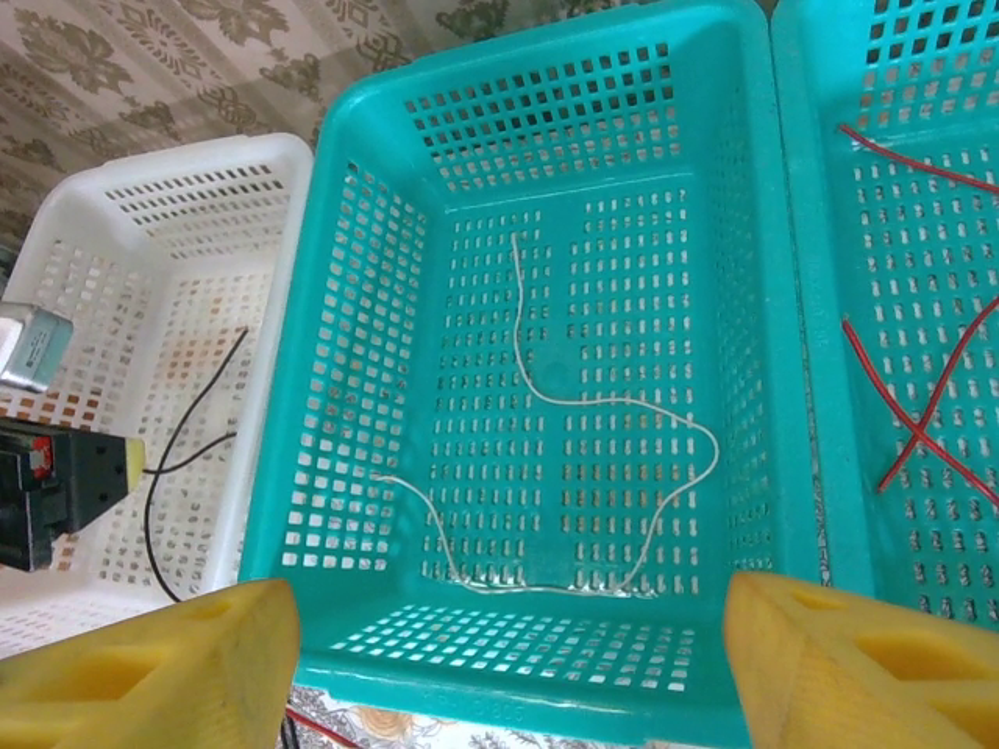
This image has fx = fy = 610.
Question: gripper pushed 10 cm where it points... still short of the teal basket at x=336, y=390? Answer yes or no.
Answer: yes

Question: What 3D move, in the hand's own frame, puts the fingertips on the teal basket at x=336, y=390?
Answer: 9.8 cm left, then 9.0 cm down, then 25.4 cm forward

